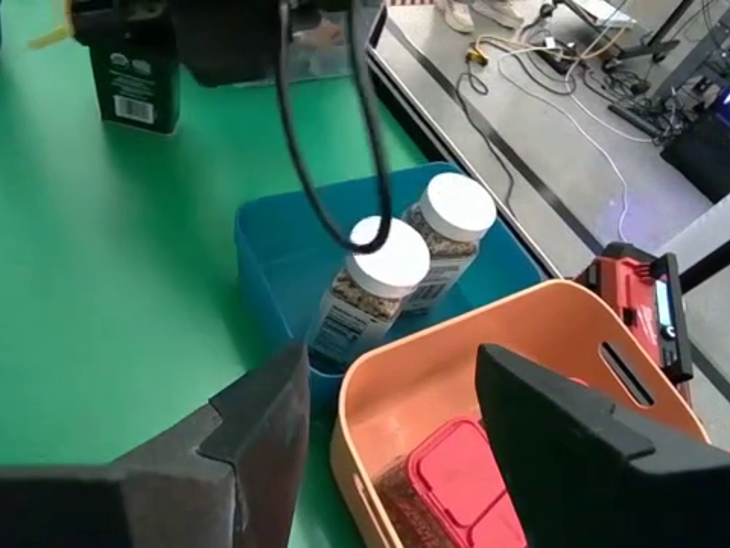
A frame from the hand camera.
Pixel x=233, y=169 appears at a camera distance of 41.1 cm.
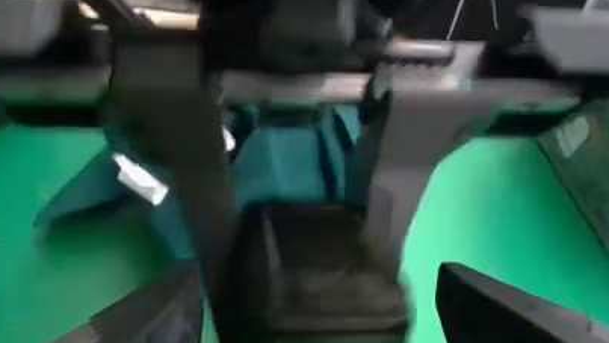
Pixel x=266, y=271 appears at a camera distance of 9.8 cm.
